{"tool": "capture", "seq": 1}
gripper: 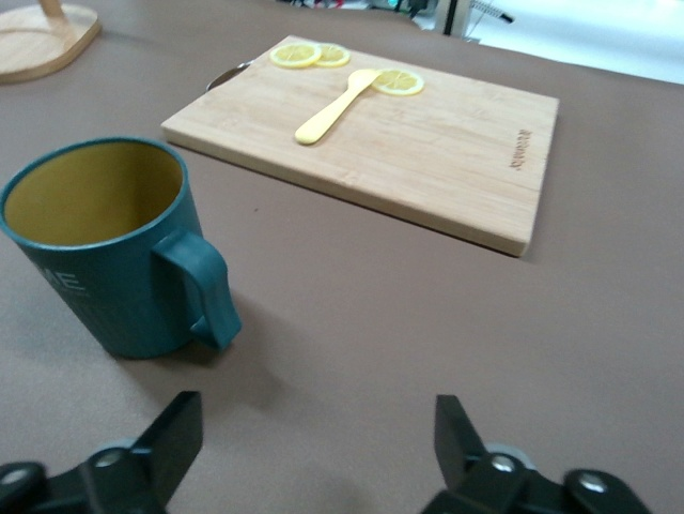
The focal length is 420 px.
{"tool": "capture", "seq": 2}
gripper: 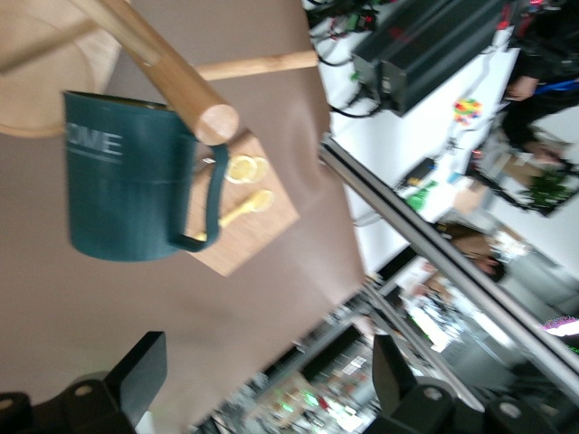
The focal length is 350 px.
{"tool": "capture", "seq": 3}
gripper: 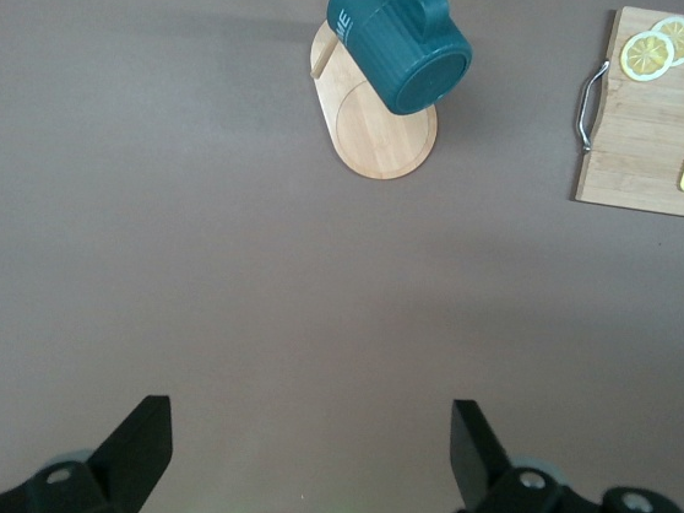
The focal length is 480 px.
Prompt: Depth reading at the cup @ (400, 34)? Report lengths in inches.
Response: 13.1

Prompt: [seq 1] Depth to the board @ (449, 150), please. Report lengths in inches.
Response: 14.4

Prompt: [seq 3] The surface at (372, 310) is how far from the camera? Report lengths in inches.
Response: 26.0

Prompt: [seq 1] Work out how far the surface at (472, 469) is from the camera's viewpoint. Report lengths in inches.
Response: 4.2

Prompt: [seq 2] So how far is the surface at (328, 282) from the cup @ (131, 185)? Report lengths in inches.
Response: 51.5

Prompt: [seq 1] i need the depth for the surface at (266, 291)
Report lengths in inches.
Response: 10.8

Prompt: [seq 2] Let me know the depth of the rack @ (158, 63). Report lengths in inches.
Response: 7.3

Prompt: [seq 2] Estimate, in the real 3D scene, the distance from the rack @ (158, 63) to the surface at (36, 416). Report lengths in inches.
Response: 6.5

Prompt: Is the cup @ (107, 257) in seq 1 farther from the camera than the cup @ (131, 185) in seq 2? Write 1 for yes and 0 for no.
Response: 0

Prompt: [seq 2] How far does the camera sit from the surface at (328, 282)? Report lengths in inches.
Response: 57.4

